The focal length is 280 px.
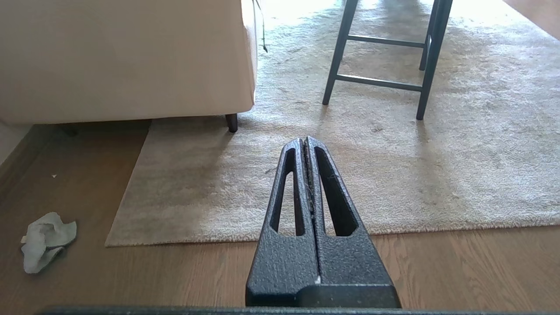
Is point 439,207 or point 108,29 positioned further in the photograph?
point 439,207

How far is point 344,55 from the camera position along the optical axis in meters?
1.398

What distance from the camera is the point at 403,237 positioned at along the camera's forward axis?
0.784m

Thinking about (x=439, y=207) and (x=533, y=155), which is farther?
(x=533, y=155)

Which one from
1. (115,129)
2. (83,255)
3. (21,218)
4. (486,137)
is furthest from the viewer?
(115,129)

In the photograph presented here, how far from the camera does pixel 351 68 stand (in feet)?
4.358

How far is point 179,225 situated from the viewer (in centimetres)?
83.0

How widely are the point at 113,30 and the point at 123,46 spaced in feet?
0.142

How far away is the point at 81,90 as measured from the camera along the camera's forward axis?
33.38 inches

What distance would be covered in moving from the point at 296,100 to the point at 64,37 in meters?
0.779

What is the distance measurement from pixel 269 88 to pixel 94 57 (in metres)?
0.666

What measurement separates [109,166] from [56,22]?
1.568 feet

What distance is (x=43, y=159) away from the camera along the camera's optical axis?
103.5cm

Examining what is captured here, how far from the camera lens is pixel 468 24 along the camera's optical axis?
1571mm

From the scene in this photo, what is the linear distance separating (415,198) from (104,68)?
38.94 inches

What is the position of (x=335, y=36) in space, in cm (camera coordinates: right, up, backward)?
(29.6, 66.8, -152.4)

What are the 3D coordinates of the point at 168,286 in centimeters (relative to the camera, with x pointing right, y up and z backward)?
(-29.3, -33.1, -73.0)

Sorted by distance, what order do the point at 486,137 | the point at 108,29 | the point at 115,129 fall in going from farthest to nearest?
the point at 115,129
the point at 486,137
the point at 108,29

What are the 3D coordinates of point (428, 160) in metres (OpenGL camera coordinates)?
(0.500, -0.006, -0.952)

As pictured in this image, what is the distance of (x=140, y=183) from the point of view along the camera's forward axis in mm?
936

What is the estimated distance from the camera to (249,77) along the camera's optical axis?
852 mm

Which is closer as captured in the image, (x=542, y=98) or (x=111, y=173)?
(x=111, y=173)

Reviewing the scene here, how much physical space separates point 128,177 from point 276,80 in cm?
73.0
